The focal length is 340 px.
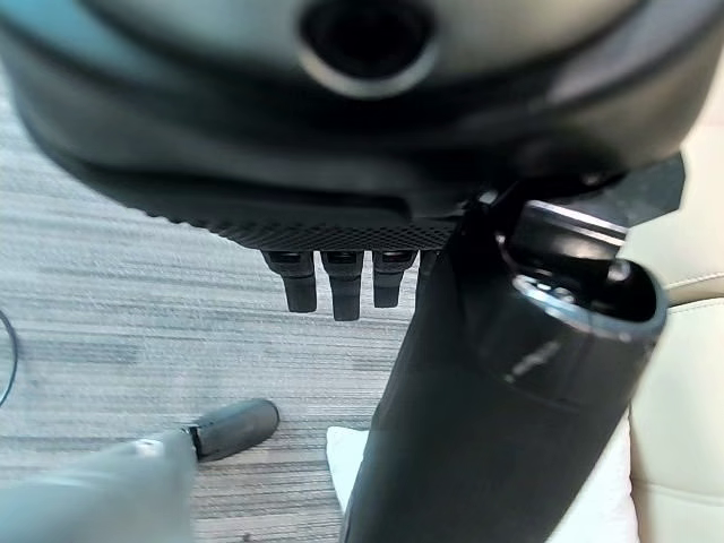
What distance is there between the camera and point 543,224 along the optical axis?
0.060m

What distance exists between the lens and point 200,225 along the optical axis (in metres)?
0.073

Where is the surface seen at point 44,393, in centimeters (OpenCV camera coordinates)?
(-48.1, 15.5, 48.9)

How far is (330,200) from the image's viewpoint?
0.211 ft

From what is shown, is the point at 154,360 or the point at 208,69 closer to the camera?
the point at 208,69

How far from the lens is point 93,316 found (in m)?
0.517

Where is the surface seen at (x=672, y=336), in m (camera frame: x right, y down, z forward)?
(0.330, 0.058, 0.385)

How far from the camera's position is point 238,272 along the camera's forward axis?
22.65 inches

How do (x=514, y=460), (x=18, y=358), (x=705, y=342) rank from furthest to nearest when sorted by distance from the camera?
(x=18, y=358)
(x=705, y=342)
(x=514, y=460)

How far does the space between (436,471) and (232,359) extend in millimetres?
546

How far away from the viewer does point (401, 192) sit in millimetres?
63

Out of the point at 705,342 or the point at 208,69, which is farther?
the point at 705,342

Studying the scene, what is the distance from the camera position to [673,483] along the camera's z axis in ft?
1.217

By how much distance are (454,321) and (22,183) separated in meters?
0.736

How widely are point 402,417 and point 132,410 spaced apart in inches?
23.28

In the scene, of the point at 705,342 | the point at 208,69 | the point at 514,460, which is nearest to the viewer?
the point at 208,69

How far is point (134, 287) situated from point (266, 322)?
0.673 ft

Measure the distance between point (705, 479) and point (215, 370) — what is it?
630 millimetres

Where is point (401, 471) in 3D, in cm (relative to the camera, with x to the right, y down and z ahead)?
(0.5, 4.3, 8.0)

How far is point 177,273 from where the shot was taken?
55.2 cm

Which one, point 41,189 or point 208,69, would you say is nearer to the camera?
point 208,69

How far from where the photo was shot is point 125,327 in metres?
0.525

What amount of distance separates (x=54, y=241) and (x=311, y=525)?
0.592 m
